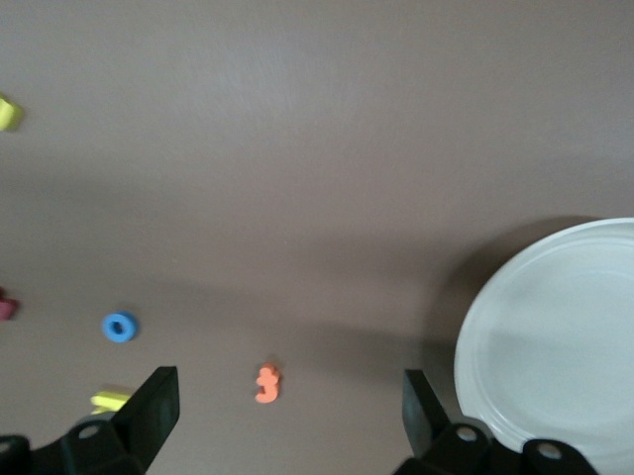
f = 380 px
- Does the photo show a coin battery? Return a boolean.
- False
